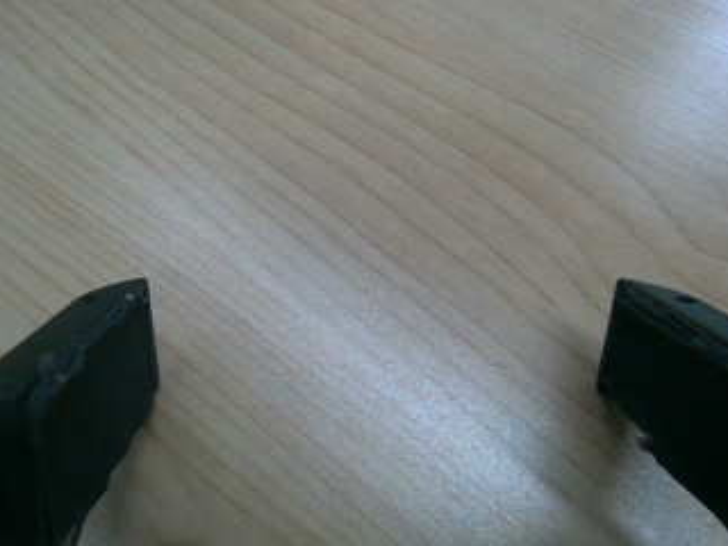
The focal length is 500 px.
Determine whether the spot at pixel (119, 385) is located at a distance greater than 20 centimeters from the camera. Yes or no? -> No
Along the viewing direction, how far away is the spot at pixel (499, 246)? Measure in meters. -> 0.117 meters
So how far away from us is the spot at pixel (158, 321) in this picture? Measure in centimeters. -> 10.4 centimeters
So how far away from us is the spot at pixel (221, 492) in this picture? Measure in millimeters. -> 90 millimeters
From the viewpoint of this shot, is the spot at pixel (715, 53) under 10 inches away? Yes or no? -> Yes
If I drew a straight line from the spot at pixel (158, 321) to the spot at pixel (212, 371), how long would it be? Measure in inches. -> 0.7 inches
